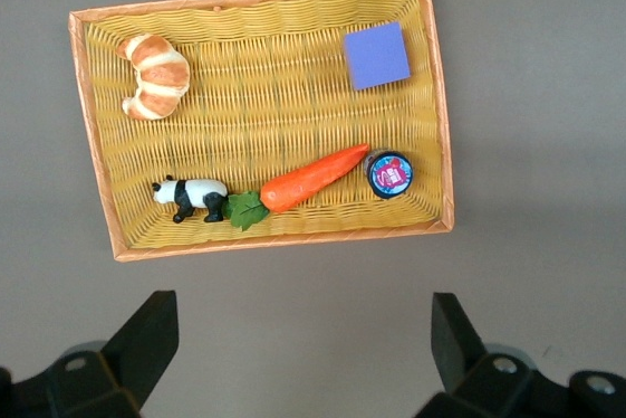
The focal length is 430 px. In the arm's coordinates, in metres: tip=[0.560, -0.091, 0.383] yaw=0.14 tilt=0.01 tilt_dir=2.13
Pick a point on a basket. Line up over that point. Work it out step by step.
Basket: at (269, 105)
Where the gripper would land: (324, 183)
Error right in the image ~ -0.067 m
Error up in the image ~ 0.094 m
Image right, in the arm's axes = (cos(yaw), sin(yaw)) = (cos(0.14), sin(0.14)) = (0.990, 0.140)
Image up, in the arm's axes = (-sin(yaw), cos(yaw)) = (-0.140, 0.990)
Move = error right * image right + error up * image up = -0.067 * (0.990, 0.140) + 0.094 * (-0.140, 0.990) = (-0.079, 0.084) m
Goal = tip + move = (0.560, -0.091) + (-0.079, 0.084) = (0.481, -0.007) m
Distance to move = sqrt((-0.079)**2 + 0.084**2) = 0.115 m
Lined up already (within 0.02 m)? 0.115 >= 0.02, so no
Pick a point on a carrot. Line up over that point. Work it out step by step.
Carrot: at (297, 186)
Where the gripper would land: (324, 183)
Error right in the image ~ -0.033 m
Error up in the image ~ -0.001 m
Image right, in the arm's axes = (cos(yaw), sin(yaw)) = (cos(0.14), sin(0.14)) = (0.990, 0.140)
Image up, in the arm's axes = (-sin(yaw), cos(yaw)) = (-0.140, 0.990)
Move = error right * image right + error up * image up = -0.033 * (0.990, 0.140) + (-0.001) * (-0.140, 0.990) = (-0.033, -0.006) m
Goal = tip + move = (0.560, -0.091) + (-0.033, -0.006) = (0.527, -0.097) m
Distance to move = sqrt((-0.033)**2 + (-0.006)**2) = 0.034 m
Lined up already (within 0.02 m)? 0.034 >= 0.02, so no
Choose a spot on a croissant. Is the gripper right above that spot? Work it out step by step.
Croissant: at (161, 66)
Where the gripper would land: (324, 183)
Error right in the image ~ -0.180 m
Error up in the image ~ 0.139 m
Image right, in the arm's axes = (cos(yaw), sin(yaw)) = (cos(0.14), sin(0.14)) = (0.990, 0.140)
Image up, in the arm's axes = (-sin(yaw), cos(yaw)) = (-0.140, 0.990)
Move = error right * image right + error up * image up = -0.180 * (0.990, 0.140) + 0.139 * (-0.140, 0.990) = (-0.198, 0.112) m
Goal = tip + move = (0.560, -0.091) + (-0.198, 0.112) = (0.362, 0.021) m
Distance to move = sqrt((-0.198)**2 + 0.112**2) = 0.227 m
Lined up (within 0.02 m)? 0.227 >= 0.02, so no
